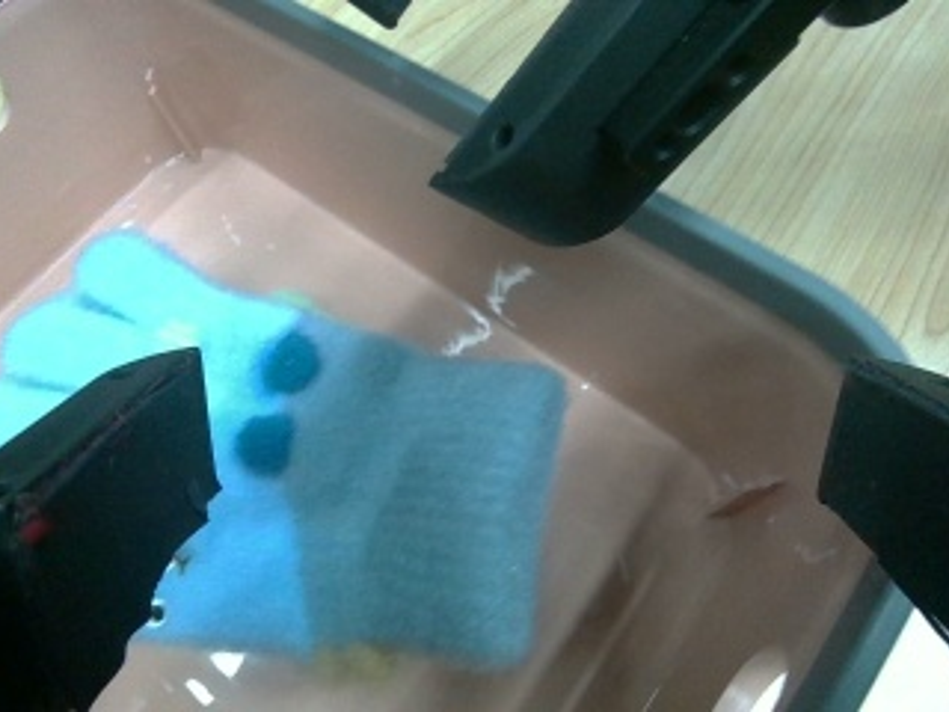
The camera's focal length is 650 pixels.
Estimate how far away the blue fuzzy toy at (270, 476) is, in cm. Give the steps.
Real span ≈ 7.1 cm
Edges: (215, 644), (323, 317)
Span in the image = √((323 − 215)² + (644 − 317)²) = 344 px
Depth = focal length × real span / span in the image = 650 × 7.1 / 344 = 13.4 cm
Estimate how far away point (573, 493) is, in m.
0.188
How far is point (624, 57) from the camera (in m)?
0.068
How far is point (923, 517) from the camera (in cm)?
7.4
